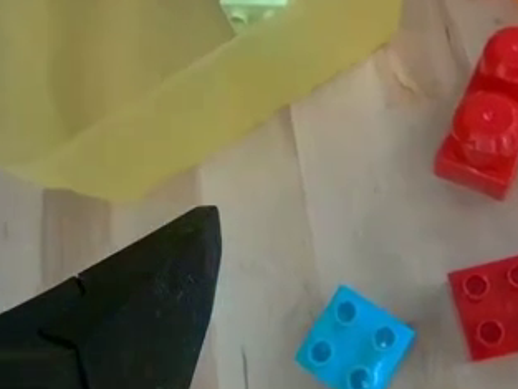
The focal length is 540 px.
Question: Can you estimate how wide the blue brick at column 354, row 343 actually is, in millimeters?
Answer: Just about 32 mm.

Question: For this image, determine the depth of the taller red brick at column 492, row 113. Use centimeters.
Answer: The taller red brick at column 492, row 113 sits about 19.8 cm away.

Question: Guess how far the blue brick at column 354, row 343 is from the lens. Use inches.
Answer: It's roughly 7.4 in from the lens.

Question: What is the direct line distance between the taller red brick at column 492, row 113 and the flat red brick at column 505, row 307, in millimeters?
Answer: Around 69 mm.

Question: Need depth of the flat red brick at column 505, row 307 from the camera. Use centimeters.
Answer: The flat red brick at column 505, row 307 sits about 18.6 cm away.

